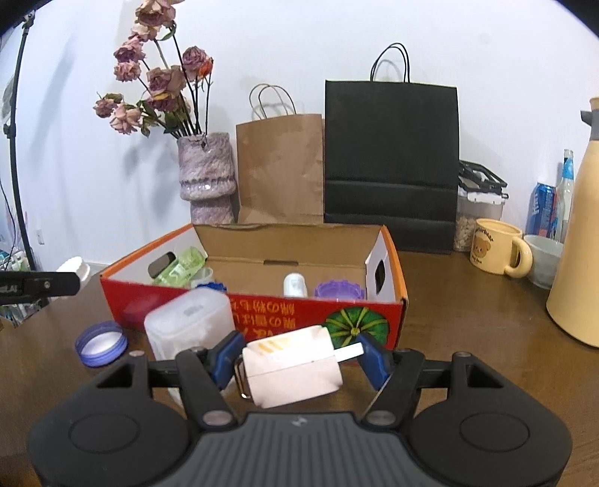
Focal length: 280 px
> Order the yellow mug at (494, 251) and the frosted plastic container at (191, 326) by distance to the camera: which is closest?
frosted plastic container
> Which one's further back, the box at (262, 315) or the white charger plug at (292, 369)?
box
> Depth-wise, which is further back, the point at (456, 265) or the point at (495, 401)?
point at (456, 265)
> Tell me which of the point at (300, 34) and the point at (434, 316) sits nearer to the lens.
point at (434, 316)
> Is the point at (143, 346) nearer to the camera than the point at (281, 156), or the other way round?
point at (143, 346)
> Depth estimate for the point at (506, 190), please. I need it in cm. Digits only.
50
